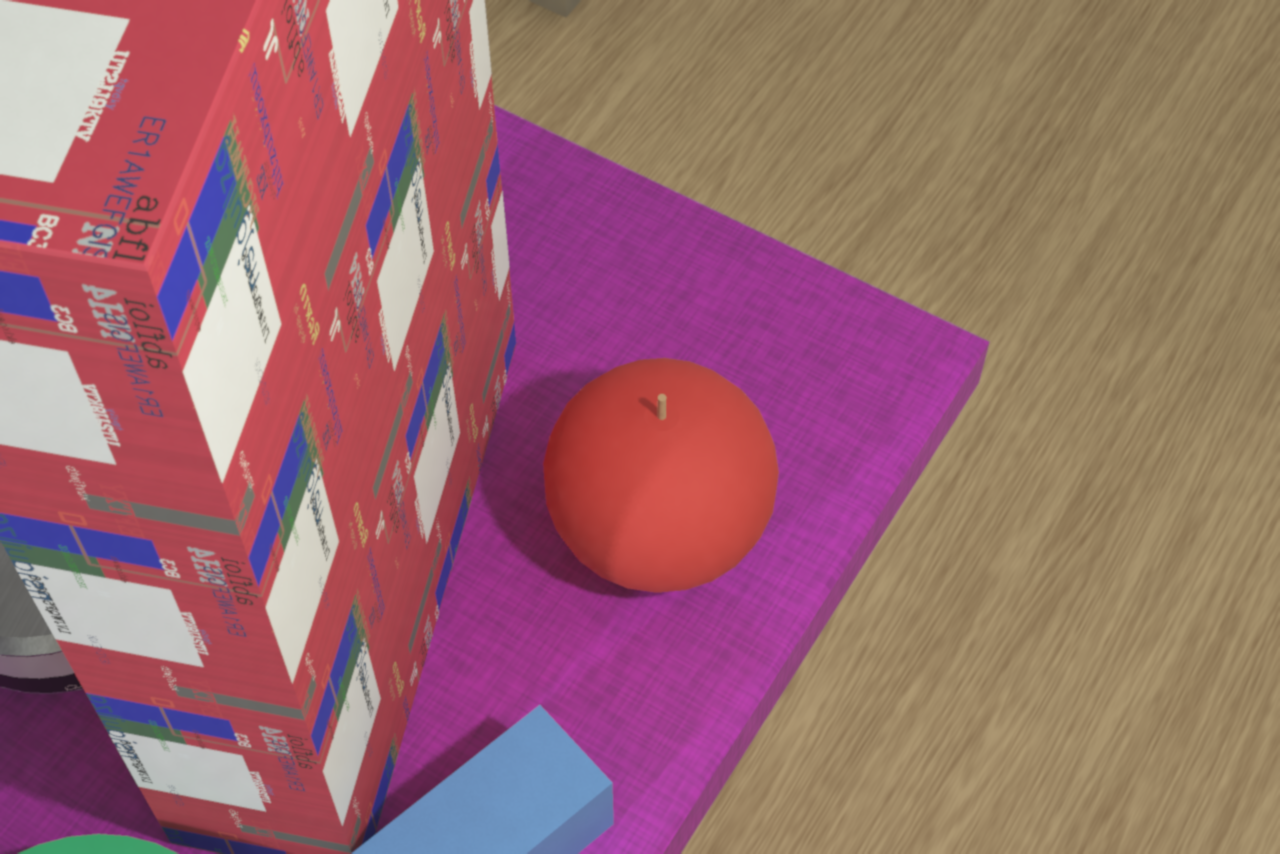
[request] how far is the point at 806,534 from the point at 1174,757 in real life
Answer in a sentence.
[reply] The direct distance between the point at 1174,757 and the point at 806,534 works out to 100.3 cm.
[request] Next, the distance between the point at 551,203 and the point at 399,509. Answer in a sentence.
[reply] As the crow flies, the point at 551,203 to the point at 399,509 is 20.4 cm.
[request] how far between the point at 54,849 and the point at 141,628
Answer in a sentence.
[reply] The real-world distance between the point at 54,849 and the point at 141,628 is approximately 13.8 cm.
[request] Of the point at 1174,757 and the point at 551,203, is the latter farther from the camera? Reply YES or NO.
[reply] NO
